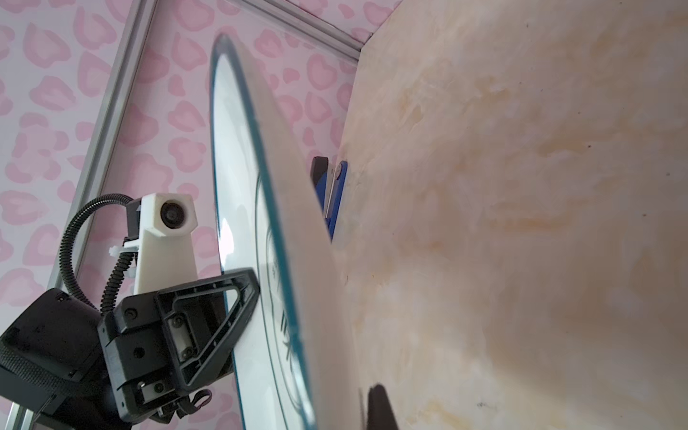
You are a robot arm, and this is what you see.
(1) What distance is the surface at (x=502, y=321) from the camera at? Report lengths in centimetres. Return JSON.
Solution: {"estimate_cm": 21.9}
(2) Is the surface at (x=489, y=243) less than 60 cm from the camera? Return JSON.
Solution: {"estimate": true}
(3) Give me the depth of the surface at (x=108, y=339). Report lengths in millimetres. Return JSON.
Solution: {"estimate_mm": 200}
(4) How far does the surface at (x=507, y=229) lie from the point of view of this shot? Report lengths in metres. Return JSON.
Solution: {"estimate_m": 0.235}
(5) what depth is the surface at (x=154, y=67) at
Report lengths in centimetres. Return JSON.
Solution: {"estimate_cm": 59.9}
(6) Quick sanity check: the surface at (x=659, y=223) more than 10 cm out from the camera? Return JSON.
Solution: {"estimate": true}
